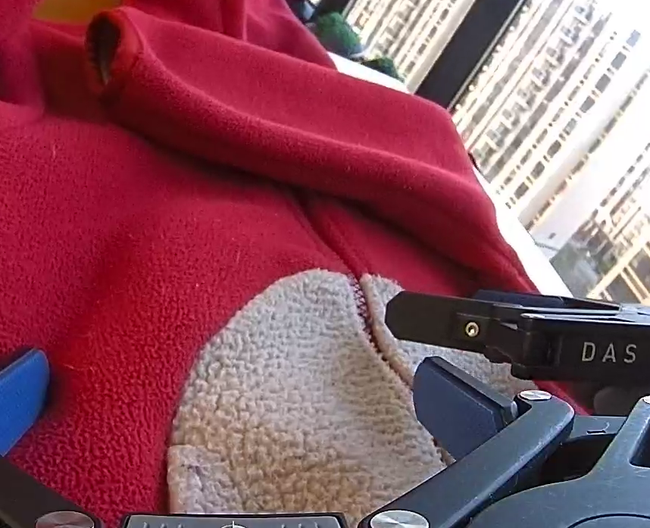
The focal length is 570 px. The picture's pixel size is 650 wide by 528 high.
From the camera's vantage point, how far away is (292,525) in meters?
0.066

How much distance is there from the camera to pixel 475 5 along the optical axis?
1.359m

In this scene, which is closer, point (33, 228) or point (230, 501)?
point (230, 501)

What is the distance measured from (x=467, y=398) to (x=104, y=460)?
83 mm

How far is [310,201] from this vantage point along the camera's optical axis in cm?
25.0

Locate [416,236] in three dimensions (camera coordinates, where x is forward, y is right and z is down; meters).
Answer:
(0.280, 0.046, -0.013)

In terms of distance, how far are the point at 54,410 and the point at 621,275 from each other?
1215 millimetres

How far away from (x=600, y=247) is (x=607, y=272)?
5.9 cm

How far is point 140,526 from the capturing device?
62 mm

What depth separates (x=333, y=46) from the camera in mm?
1761

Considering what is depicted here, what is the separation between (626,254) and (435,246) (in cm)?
101.7

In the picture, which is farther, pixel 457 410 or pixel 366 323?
pixel 366 323

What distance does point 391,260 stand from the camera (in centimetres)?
25.5

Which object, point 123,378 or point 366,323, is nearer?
point 123,378

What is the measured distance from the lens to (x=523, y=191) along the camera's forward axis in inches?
52.21

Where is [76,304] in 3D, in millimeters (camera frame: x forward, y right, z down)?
(146, -68, 12)

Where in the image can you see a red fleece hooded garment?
(108, 209)

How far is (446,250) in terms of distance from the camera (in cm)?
28.6
